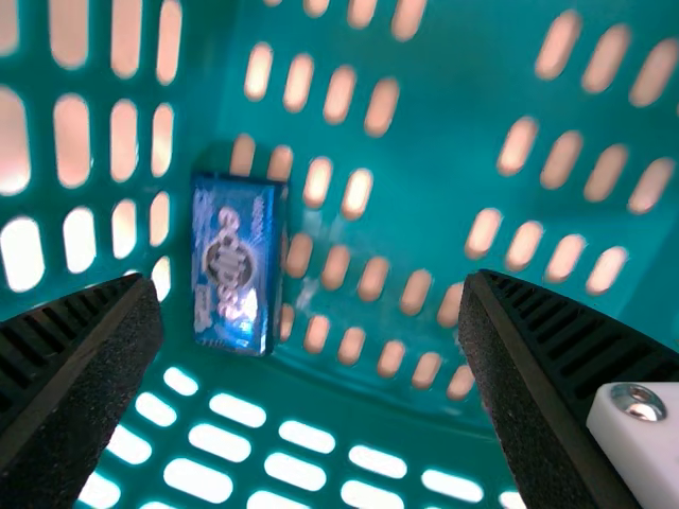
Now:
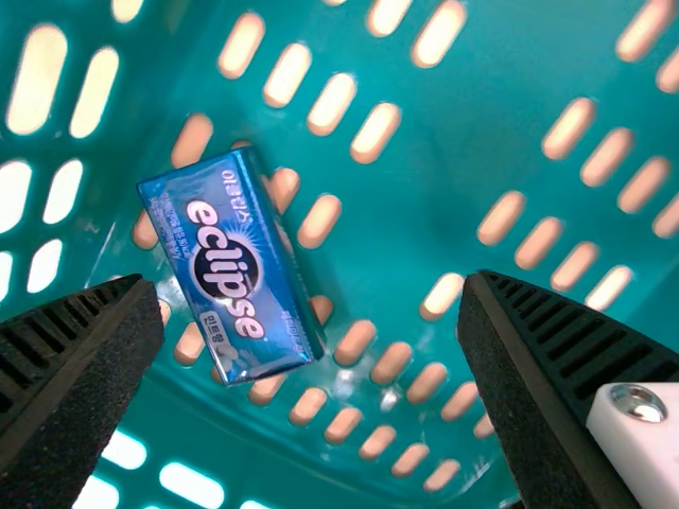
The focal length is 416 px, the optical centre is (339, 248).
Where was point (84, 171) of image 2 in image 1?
[169, 199]
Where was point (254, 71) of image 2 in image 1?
[272, 89]
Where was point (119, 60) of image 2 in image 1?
[173, 110]
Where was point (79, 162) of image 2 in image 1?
[163, 193]
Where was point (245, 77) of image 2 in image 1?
[267, 97]
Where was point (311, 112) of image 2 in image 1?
[325, 106]
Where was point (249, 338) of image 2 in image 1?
moved
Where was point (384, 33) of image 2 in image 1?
[364, 22]
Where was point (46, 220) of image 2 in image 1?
[152, 241]
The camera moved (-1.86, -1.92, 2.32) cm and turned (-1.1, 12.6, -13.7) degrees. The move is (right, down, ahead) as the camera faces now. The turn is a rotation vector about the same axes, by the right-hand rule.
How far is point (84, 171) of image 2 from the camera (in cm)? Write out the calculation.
Match in image 1: (169, 199)
Lens distortion: small
Corrected for the turn = (169, 199) rotated by (1.1, -12.6, 13.7) degrees = (70, 129)
Disparity in y = 129 - 171 = -42 px
Pixels from centre = 129 - 248 = -119 px
Depth = (focal length * move down - pixels from centre * move ahead) / disparity = (416 * (-1.92) - (-119) * 2.32) / (-42) = (-798.72 - (-276.08)) / (-42) = -522.64 / (-42) = 12.4 cm
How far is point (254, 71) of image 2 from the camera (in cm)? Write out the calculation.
Match in image 1: (272, 89)
Lens distortion: small
Corrected for the turn = (272, 89) rotated by (1.1, -12.6, 13.7) degrees = (217, 48)
Disparity in x = 217 - 254 = -37 px
Pixels from centre = 217 - 339 = -122 px
Depth = (focal length * move right - pixels from centre * move ahead) / disparity = (416 * (-1.86) - (-122) * 2.32) / (-37) = (-773.76 - (-283.04)) / (-37) = -490.72 / (-37) = 13.3 cm
